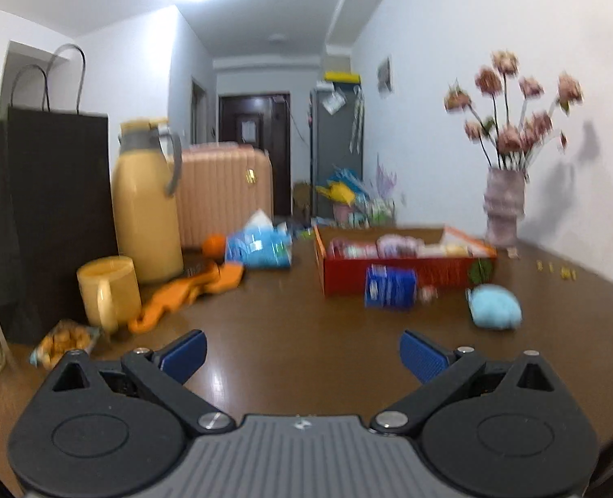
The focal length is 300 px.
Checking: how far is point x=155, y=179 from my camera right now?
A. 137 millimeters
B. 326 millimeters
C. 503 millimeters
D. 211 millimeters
C.
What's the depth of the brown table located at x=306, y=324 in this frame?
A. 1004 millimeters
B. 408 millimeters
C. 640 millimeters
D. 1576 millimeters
B.
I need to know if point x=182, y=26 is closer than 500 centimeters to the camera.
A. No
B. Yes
B.
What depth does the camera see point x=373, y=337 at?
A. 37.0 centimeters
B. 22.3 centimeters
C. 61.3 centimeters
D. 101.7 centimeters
A.
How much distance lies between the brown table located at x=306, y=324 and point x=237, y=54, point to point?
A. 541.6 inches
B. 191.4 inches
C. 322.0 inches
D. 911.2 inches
B.
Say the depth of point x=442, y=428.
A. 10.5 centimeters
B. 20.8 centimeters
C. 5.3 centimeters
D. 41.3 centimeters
C.
